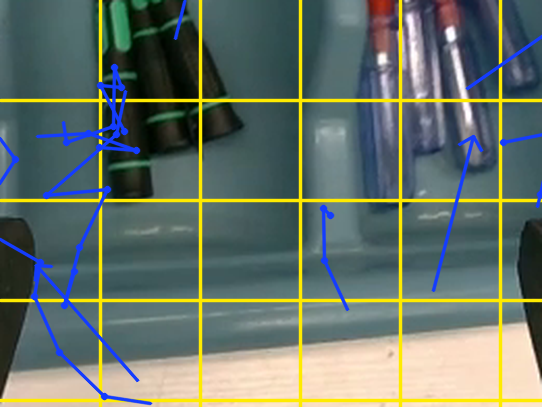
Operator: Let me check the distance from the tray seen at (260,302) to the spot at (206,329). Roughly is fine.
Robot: Around 18 millimetres.
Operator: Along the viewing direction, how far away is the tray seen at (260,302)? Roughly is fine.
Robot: The tray seen at (260,302) sits about 249 millimetres away.
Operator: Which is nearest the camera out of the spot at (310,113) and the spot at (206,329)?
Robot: The spot at (206,329), it seems.
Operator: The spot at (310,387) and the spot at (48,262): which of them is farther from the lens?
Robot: That's the spot at (310,387).
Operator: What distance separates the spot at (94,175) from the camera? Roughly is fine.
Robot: 315 millimetres or so.
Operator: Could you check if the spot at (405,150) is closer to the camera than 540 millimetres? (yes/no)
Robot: yes
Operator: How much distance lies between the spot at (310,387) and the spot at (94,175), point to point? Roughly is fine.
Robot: Just about 126 millimetres.
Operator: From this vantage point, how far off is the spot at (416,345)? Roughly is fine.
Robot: Its depth is about 361 millimetres.
